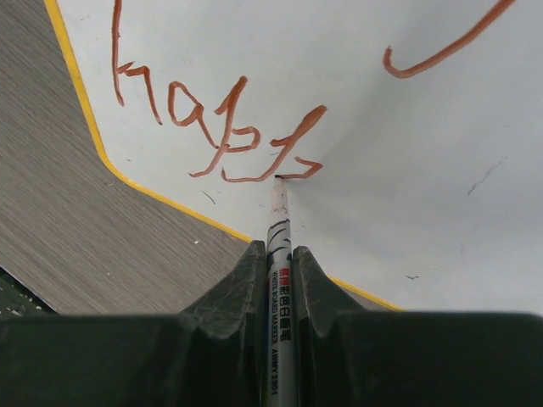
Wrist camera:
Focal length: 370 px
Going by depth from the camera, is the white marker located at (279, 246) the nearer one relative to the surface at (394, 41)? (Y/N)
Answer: N.
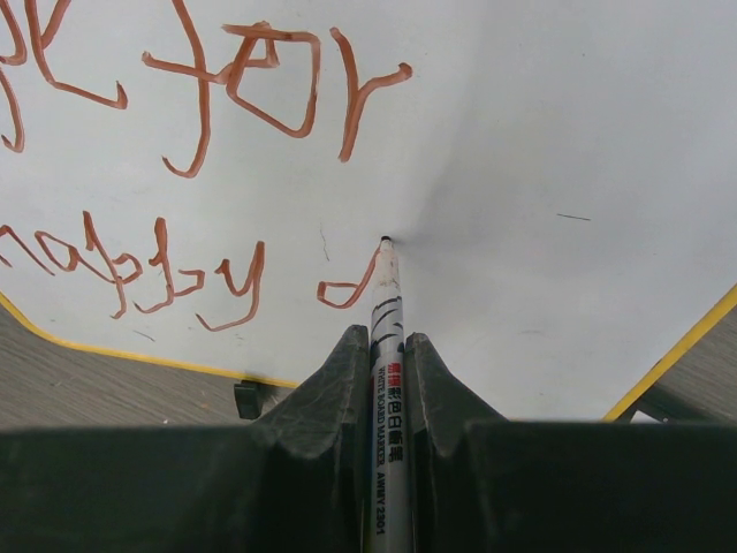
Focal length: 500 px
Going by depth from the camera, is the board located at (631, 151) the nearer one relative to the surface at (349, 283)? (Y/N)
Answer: Y.
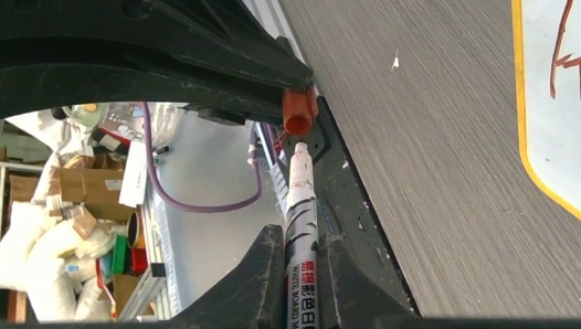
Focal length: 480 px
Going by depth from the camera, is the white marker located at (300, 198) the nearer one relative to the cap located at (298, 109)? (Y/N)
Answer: Y.
